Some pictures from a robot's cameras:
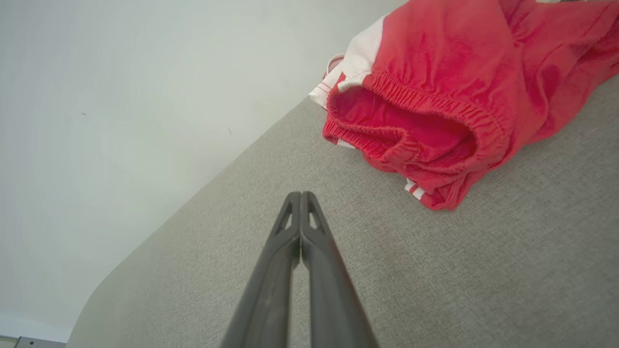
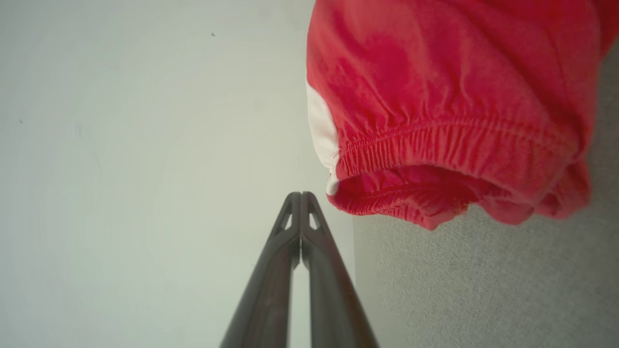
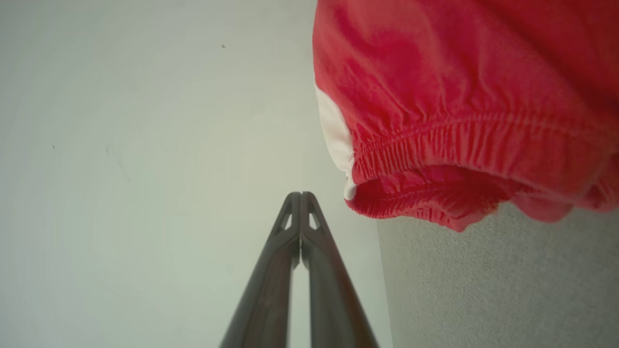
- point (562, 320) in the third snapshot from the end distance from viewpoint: 0.103m
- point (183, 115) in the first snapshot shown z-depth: 0.514m
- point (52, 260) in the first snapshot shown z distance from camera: 0.676m
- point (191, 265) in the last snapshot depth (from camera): 0.600m
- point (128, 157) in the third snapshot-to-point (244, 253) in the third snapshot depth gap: 0.121m
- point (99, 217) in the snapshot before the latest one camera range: 0.515m
